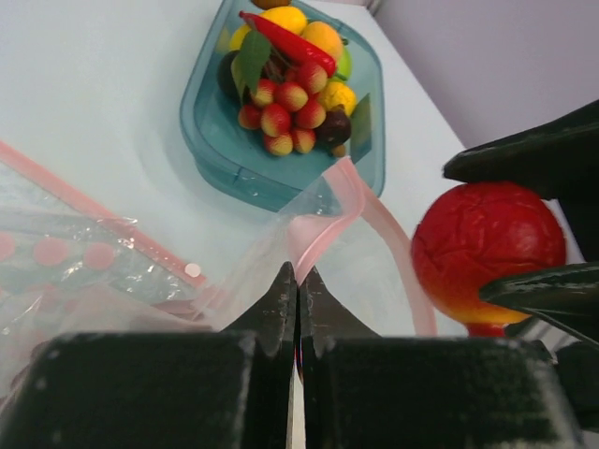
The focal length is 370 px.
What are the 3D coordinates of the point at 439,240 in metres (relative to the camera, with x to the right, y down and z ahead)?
(0.059, 0.009, 0.156)

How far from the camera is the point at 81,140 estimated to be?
15.27 inches

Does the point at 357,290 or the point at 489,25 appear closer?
the point at 357,290

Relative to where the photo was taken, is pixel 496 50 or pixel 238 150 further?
pixel 496 50

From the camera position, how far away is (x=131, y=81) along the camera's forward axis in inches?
17.78

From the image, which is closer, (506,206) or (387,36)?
(506,206)

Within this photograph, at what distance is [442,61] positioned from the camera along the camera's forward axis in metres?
0.750

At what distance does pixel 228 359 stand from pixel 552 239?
153mm

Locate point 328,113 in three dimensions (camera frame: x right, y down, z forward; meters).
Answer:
(0.036, -0.147, 0.500)

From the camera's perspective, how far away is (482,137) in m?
0.727

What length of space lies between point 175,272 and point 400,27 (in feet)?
2.406

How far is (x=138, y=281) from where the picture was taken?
34.5 centimetres

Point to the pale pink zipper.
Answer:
(328, 223)

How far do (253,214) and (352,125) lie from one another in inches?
8.99

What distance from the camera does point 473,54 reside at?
2.291 feet

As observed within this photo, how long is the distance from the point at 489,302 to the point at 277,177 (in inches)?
14.26

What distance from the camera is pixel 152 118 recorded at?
0.440 m

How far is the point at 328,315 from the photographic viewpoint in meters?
0.090
